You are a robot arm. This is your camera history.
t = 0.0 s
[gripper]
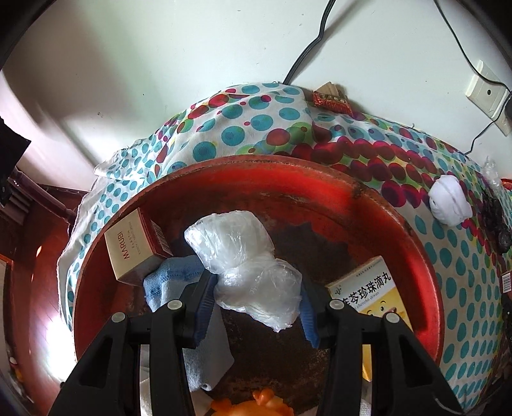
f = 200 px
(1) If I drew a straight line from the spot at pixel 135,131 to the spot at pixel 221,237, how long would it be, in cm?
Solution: 44.2 centimetres
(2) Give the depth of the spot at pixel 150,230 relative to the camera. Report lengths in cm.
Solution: 13.3 centimetres
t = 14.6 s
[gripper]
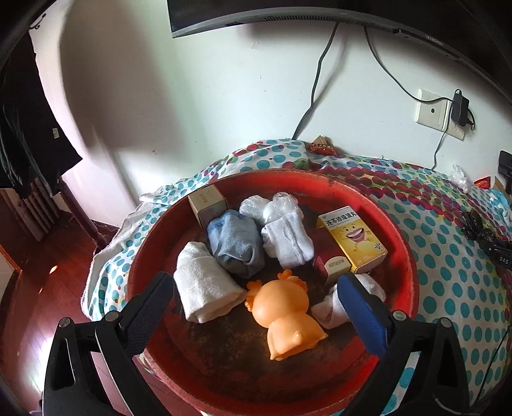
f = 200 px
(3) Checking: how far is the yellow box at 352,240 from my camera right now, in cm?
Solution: 20.5 centimetres
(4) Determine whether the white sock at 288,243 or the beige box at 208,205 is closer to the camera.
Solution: The white sock
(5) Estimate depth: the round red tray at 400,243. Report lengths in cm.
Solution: 18.6 centimetres
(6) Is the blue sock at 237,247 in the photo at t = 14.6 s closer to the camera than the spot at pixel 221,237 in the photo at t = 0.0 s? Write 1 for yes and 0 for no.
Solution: 0
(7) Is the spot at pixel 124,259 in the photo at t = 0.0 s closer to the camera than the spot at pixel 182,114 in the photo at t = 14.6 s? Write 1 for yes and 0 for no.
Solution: 1
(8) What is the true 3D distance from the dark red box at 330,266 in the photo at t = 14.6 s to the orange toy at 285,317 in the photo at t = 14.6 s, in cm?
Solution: 7.4 centimetres
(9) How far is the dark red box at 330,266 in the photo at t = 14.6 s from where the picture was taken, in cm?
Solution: 18.7 centimetres
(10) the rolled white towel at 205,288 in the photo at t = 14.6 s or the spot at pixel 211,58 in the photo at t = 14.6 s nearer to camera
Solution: The rolled white towel at 205,288 in the photo at t = 14.6 s
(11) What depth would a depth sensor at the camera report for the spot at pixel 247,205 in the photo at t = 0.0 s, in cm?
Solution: 18.3 centimetres
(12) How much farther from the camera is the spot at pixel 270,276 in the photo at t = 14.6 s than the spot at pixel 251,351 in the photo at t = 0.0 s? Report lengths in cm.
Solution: 8.9 centimetres
